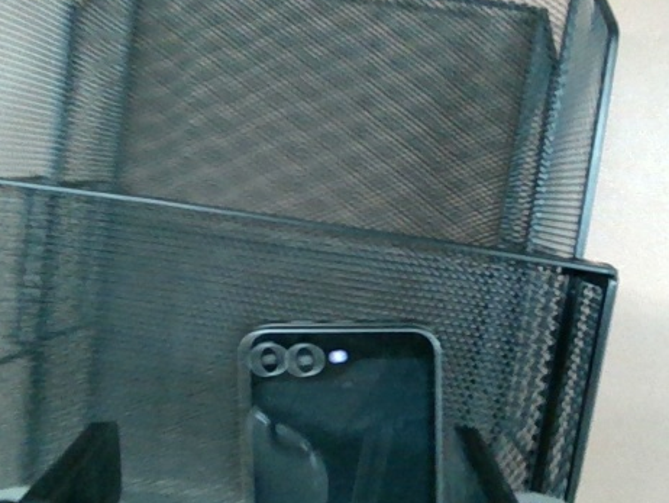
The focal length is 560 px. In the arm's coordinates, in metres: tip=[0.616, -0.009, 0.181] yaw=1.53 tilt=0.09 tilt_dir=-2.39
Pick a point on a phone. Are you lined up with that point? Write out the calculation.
Phone: pixel (341, 429)
Going straight down, the gripper lands at: (303, 394)
Gap right in the picture: about 0.013 m
Gap up in the picture: about -0.013 m
Picture right, in the arm's axes = (cos(yaw), sin(yaw)) = (cos(1.53), sin(1.53)) = (0.041, 0.999)
Picture up, in the arm's axes = (-sin(yaw), cos(yaw)) = (-0.999, 0.041)
Move = gap right * picture right + gap up * picture up = 0.013 * (0.041, 0.999) + (-0.013) * (-0.999, 0.041) = (0.014, 0.012) m
New position = tip + move = (0.616, -0.009) + (0.014, 0.012) = (0.630, 0.003) m
Length of the move = sqrt(0.014^2 + 0.012^2) = 0.018 m
Lined up (within 0.02 m)? 0.018 < 0.02, so yes
